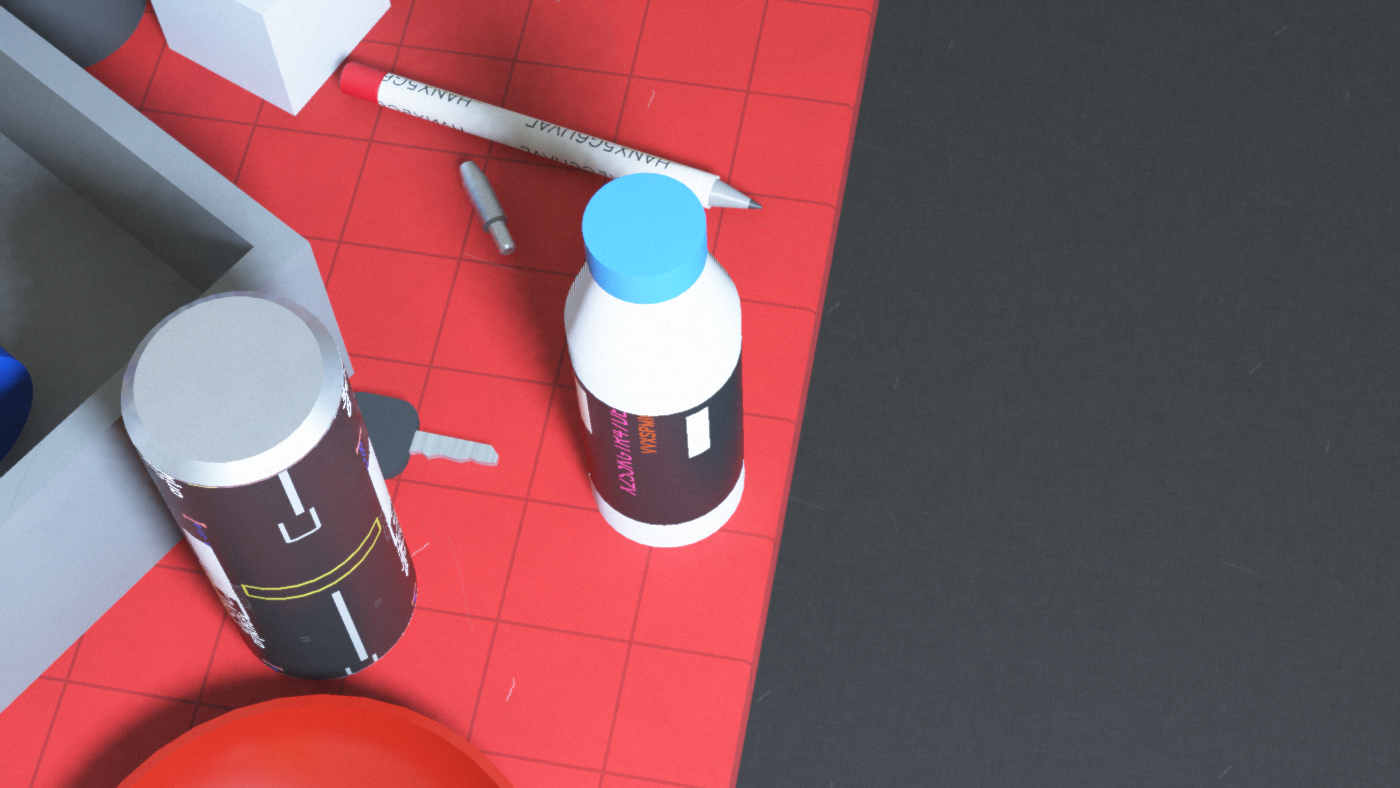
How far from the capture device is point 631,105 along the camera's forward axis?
719mm

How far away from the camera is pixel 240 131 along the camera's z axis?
71.8 cm

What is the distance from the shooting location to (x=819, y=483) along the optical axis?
54.51 inches

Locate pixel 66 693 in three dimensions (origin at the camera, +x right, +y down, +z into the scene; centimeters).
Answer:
(-18.1, 8.5, 62.7)

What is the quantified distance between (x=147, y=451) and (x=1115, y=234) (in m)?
1.041

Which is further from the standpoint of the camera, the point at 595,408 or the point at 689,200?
the point at 595,408

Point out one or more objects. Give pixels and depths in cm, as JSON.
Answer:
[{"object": "bottle", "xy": [657, 364], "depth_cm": 55.3}, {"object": "pen", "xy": [529, 133], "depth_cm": 70.2}]

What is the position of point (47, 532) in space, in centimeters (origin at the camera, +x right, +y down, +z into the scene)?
(-17.5, 3.7, 58.8)

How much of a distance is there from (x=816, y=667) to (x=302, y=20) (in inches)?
28.28

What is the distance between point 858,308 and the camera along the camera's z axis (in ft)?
4.739

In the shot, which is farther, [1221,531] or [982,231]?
[982,231]

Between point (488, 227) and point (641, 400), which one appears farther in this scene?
point (488, 227)

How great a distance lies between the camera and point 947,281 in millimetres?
1452

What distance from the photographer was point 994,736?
4.273 feet

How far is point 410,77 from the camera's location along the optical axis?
727 mm

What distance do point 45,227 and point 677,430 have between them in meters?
0.243

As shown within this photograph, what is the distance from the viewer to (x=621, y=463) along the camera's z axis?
60.0cm

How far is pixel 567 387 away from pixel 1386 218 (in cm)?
94.6
